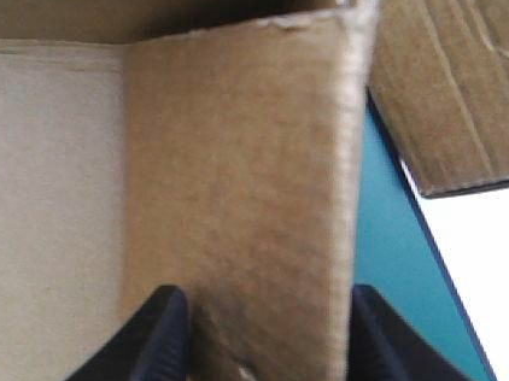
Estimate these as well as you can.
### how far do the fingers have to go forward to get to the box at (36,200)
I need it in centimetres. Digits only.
6.3

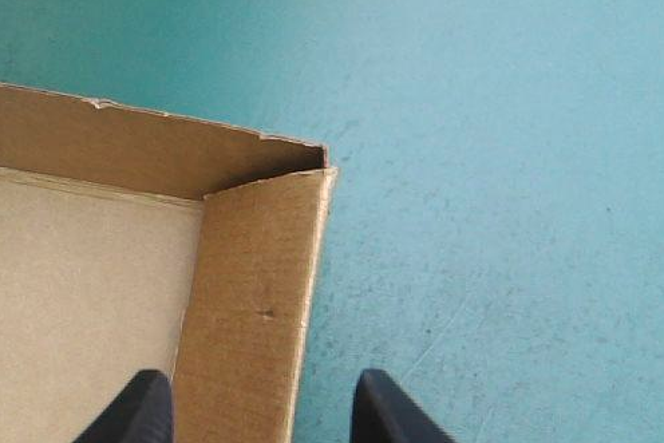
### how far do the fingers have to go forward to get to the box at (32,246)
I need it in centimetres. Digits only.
21.2

